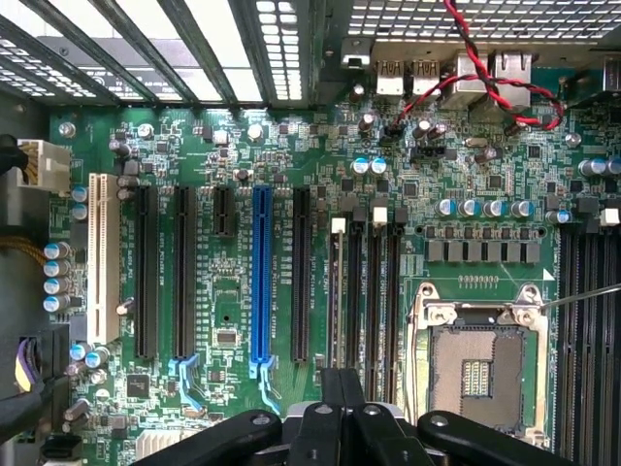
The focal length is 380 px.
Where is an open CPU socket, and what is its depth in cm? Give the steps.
Pixel: (475, 365)
Edge pixels: (405, 362), (548, 365)
Apparent size = sqrt((548 - 405)^2 + (365 - 362)^2) = 143 px
Physical size: about 7.8 cm
Distance from the camera = focal length * physical size / apparent size = 380 * 7.8 / 143 = 20.7 cm
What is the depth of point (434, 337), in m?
0.204
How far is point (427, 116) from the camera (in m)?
0.205
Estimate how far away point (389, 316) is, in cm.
20.5
